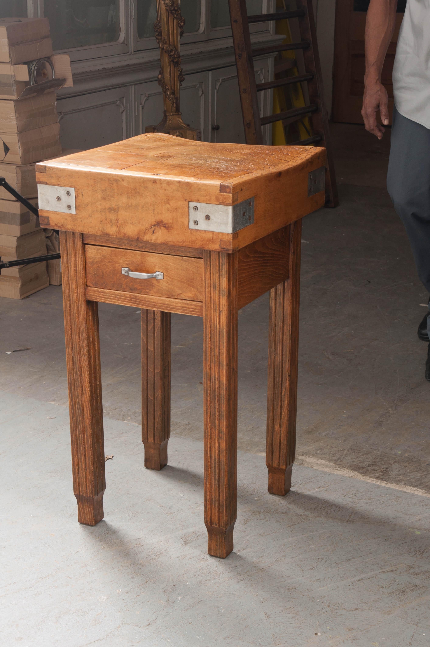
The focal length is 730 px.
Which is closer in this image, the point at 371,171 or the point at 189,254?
the point at 189,254

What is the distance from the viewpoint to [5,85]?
3012 mm

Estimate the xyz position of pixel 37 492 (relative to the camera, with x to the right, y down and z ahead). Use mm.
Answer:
(-454, 435, 1876)

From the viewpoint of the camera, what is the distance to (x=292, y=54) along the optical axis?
20.9 feet

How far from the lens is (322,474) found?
1981 mm

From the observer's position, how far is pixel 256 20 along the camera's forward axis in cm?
448

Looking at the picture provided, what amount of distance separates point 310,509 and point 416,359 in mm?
1089

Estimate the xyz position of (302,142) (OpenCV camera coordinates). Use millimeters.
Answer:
(555, -1150, 4633)

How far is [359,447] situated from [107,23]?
2.99m

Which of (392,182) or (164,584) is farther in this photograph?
(392,182)

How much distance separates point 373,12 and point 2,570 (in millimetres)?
1986

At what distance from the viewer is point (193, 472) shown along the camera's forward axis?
1988mm

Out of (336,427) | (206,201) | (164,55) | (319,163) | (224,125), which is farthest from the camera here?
(224,125)

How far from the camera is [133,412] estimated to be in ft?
7.57

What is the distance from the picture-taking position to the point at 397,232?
425 cm

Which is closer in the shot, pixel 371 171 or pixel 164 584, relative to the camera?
pixel 164 584

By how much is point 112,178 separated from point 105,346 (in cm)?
147

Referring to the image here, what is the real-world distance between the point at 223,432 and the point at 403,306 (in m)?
1.93

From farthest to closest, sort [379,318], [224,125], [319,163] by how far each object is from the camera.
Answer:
[224,125] > [379,318] > [319,163]

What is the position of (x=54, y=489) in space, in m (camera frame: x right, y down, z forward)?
(-0.42, 0.43, 1.89)

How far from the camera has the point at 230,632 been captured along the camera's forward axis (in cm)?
142

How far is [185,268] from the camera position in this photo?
1427mm

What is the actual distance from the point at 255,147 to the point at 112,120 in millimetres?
2688
